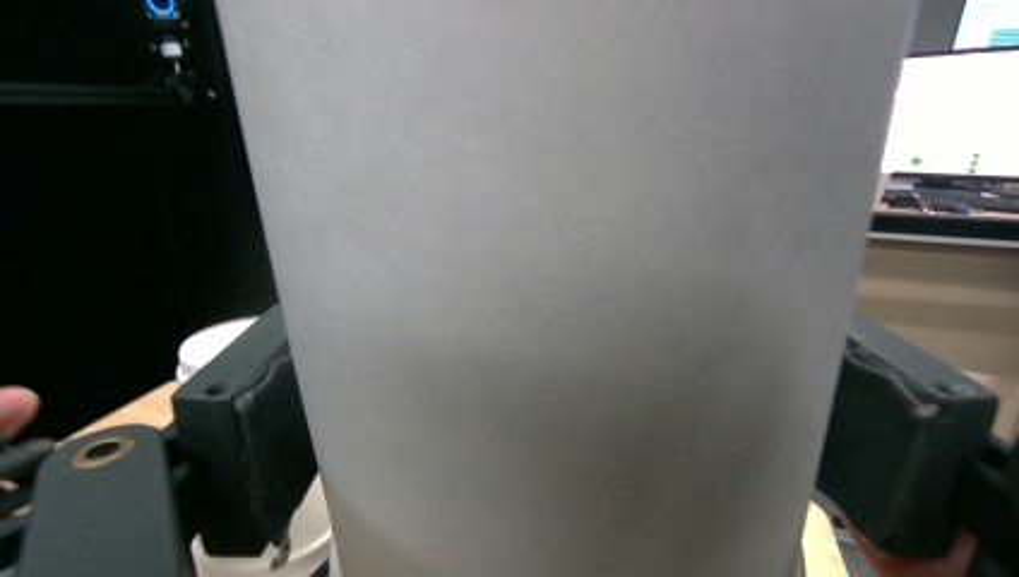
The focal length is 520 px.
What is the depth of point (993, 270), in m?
1.321
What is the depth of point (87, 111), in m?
1.134
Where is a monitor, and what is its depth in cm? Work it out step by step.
Location: (952, 128)
Opposite edges: (950, 54), (950, 176)
Span in pixels = 176 - 54 = 122 px
Physical span ~ 35.0 cm
Depth = focal length * physical span / span in pixels = 520 * 35.0 / 122 = 149.2 cm
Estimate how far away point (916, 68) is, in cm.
153.9
